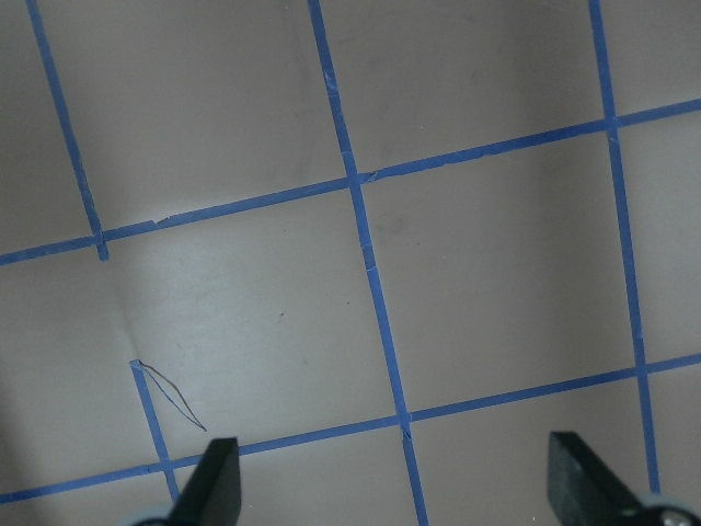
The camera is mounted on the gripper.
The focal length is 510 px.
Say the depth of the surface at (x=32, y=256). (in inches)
Roughly 19.1 inches from the viewpoint.
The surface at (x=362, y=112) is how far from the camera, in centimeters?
Maybe 46.0 centimeters.
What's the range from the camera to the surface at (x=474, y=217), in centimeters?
Roughly 47.5 centimeters.
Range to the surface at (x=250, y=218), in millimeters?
The surface at (x=250, y=218) sits about 477 millimeters away.
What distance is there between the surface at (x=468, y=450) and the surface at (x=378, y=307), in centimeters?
They're about 17.5 centimeters apart.
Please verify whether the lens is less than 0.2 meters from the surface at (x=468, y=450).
Nope
